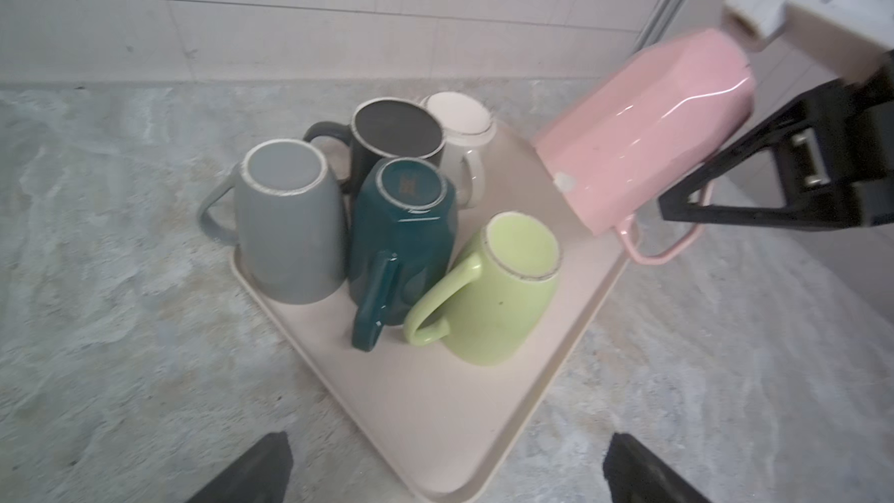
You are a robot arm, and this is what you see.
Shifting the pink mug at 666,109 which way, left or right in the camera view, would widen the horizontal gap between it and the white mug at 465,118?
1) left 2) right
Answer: 2) right
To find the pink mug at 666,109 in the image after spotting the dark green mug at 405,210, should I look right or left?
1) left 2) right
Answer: 2) right
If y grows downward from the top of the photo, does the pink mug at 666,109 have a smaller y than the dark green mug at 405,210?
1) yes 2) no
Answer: 1) yes
